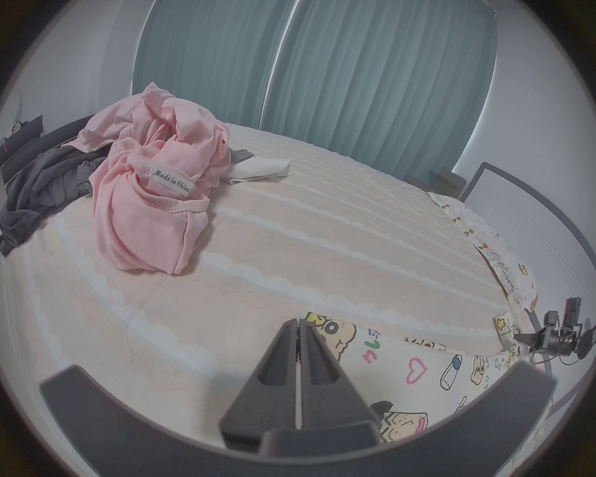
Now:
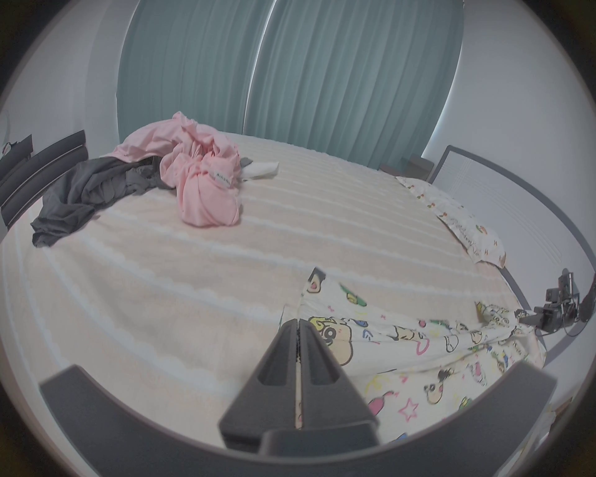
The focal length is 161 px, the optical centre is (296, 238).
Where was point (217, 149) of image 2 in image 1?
[179, 129]
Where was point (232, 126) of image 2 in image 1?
[248, 121]
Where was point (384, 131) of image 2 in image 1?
[413, 139]
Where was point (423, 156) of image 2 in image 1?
[454, 171]
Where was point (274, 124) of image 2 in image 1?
[294, 122]
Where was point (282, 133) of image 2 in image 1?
[302, 131]
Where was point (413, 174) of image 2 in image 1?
[443, 191]
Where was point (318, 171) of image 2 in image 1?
[341, 177]
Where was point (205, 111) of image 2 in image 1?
[219, 104]
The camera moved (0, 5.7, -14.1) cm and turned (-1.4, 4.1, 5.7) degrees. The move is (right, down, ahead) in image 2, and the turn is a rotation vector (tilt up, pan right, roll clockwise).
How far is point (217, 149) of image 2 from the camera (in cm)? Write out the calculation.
In image 1: (179, 129)
Lens distortion: too large to triangulate
Depth by eye: about 25.6 cm
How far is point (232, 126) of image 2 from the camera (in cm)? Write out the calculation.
In image 1: (248, 121)
Lens distortion: too large to triangulate
Depth by eye: about 113.0 cm
